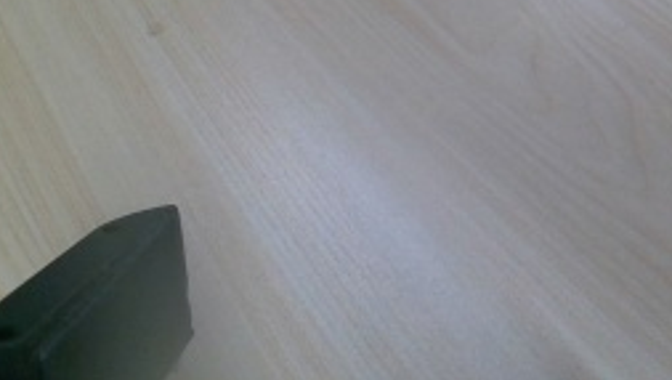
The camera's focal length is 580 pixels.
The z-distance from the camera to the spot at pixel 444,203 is 16.1 centimeters.
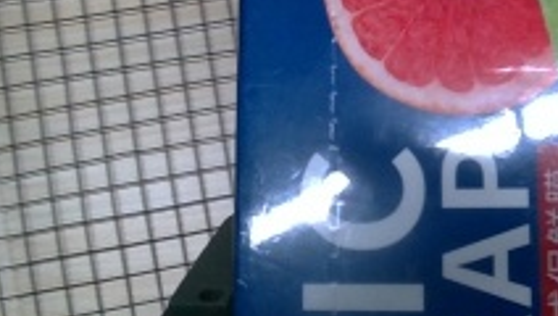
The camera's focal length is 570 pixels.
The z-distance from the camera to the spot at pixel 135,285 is 25.8 centimeters.
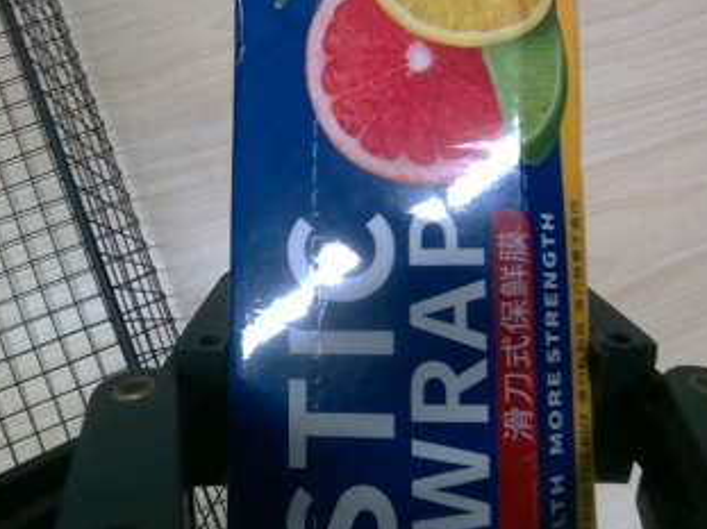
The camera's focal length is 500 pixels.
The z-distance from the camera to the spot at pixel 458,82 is 7.3 centimeters.
